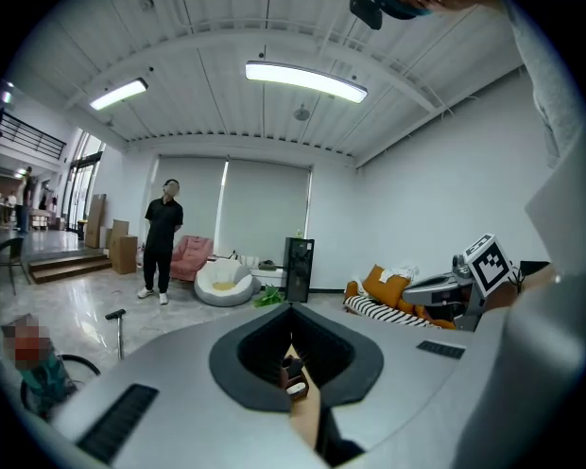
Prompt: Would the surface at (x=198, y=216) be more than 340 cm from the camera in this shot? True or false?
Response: false

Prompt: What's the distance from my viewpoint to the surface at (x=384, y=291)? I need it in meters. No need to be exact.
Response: 1.47

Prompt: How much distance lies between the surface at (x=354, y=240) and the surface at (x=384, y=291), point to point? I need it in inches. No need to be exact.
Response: 61

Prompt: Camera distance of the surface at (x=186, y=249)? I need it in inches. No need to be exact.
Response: 88

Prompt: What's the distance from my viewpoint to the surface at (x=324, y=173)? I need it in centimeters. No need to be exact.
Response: 283

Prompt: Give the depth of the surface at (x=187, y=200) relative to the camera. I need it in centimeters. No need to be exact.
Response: 246

